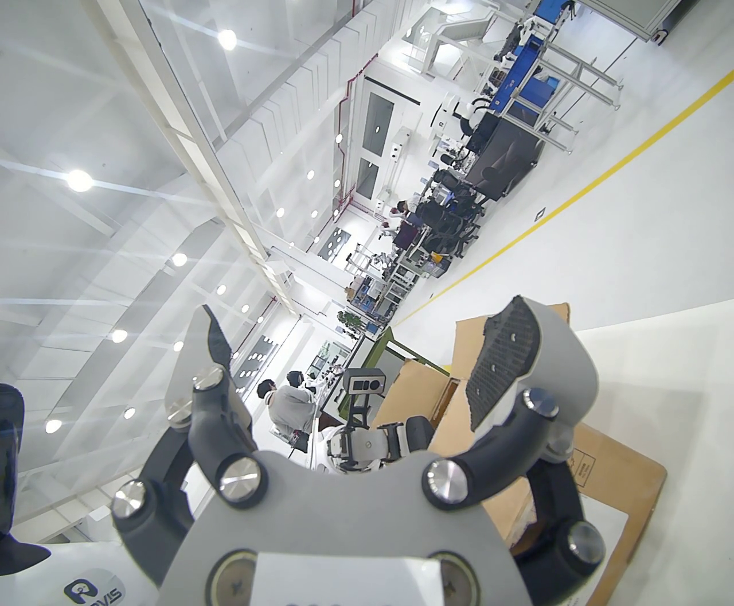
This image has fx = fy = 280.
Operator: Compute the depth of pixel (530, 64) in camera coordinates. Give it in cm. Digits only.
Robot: 224
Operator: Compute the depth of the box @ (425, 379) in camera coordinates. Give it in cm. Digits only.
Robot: 61
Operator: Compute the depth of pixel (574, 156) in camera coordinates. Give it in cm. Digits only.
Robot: 250
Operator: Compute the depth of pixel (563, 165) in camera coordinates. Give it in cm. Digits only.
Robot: 267
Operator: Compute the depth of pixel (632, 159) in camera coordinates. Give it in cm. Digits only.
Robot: 160
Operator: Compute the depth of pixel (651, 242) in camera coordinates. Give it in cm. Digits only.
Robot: 118
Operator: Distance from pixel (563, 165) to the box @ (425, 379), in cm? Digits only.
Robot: 323
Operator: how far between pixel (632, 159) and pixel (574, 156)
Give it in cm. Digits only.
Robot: 107
